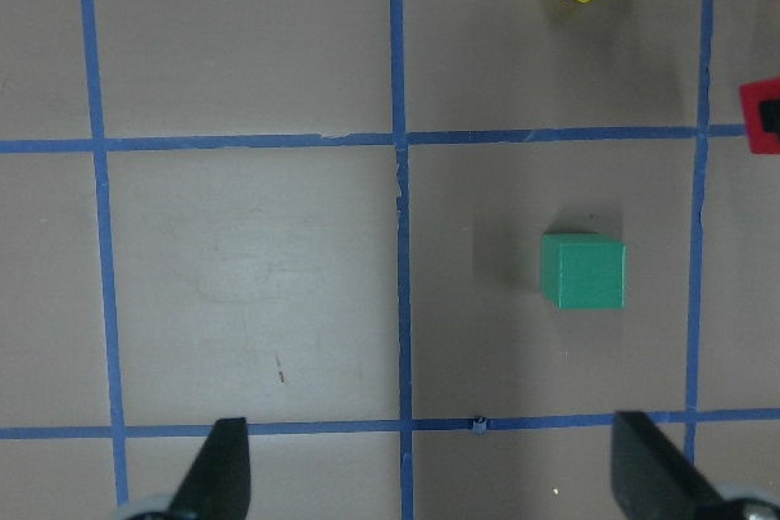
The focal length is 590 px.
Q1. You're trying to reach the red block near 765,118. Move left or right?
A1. Right.

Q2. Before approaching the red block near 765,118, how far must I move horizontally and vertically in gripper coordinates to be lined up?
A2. 240 mm right, 94 mm up.

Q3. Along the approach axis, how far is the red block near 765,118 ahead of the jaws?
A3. 245 mm.

